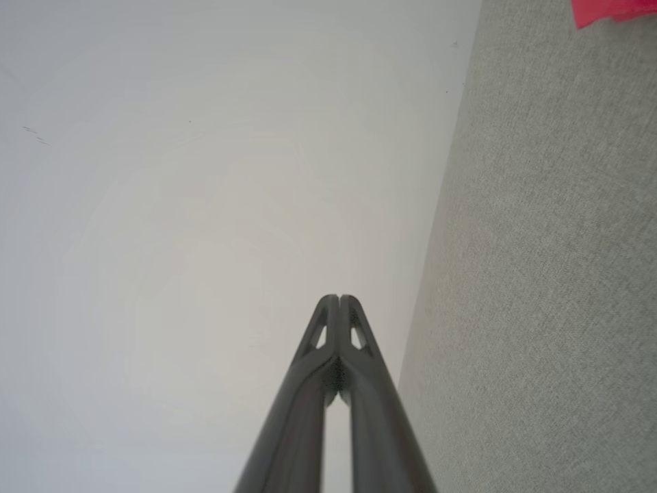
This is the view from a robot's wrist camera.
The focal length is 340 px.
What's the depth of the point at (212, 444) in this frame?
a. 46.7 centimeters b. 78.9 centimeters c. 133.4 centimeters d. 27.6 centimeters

b.

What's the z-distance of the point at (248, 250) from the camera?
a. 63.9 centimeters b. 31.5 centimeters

a.

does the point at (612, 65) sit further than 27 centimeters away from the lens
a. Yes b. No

b.

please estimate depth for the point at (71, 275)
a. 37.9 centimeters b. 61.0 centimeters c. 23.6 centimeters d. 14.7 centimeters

b.

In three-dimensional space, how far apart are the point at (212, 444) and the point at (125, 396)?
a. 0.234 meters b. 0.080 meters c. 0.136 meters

a.

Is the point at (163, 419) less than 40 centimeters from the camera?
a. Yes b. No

b.

